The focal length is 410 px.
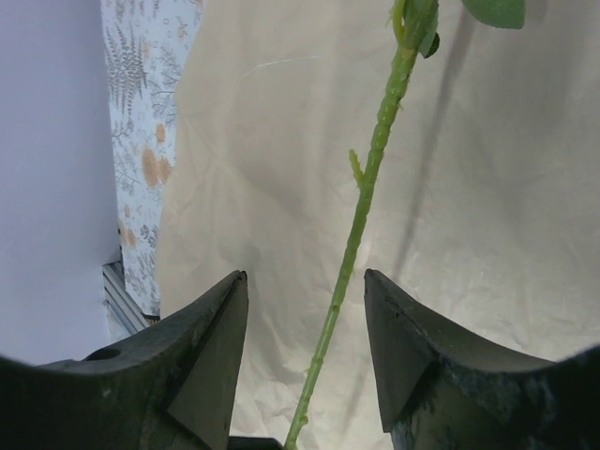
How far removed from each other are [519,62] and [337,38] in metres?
0.098

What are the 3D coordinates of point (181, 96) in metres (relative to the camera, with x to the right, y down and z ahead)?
(-0.100, -0.109, 0.346)

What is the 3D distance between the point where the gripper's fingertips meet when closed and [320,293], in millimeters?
116

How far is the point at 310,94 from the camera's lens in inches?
9.39

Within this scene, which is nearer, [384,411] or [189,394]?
[189,394]

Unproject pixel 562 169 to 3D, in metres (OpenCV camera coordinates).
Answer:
(0.097, -0.021, 0.147)

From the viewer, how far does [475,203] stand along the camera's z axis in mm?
175

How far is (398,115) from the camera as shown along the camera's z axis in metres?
0.196

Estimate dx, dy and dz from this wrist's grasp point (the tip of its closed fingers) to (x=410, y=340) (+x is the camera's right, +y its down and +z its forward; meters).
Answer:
(0.021, 0.004, -0.065)

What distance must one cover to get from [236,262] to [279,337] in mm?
68

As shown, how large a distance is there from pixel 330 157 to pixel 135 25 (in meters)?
0.299

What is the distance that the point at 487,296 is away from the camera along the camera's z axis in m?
0.179

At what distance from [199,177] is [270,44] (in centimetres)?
14.2

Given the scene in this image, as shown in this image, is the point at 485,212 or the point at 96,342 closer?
the point at 485,212

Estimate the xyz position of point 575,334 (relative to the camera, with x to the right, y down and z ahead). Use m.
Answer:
(0.107, 0.042, 0.154)

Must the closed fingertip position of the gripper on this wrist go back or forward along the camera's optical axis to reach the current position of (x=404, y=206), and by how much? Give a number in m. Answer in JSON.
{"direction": "forward", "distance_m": 0.055}

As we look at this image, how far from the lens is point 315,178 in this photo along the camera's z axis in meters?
0.248

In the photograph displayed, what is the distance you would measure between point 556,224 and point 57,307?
0.737 m

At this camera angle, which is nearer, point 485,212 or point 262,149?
point 485,212

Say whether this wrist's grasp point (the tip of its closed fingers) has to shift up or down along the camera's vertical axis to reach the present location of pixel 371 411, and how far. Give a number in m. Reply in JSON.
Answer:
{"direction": "down", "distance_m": 0.095}

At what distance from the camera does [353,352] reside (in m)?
0.250

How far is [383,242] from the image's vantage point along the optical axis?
219mm

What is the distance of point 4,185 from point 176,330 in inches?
23.97

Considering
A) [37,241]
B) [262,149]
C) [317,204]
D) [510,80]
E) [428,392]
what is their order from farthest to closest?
[37,241] → [262,149] → [317,204] → [510,80] → [428,392]

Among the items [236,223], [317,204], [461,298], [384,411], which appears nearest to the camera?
[384,411]

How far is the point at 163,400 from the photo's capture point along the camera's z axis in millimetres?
65

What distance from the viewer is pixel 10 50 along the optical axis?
0.512 metres
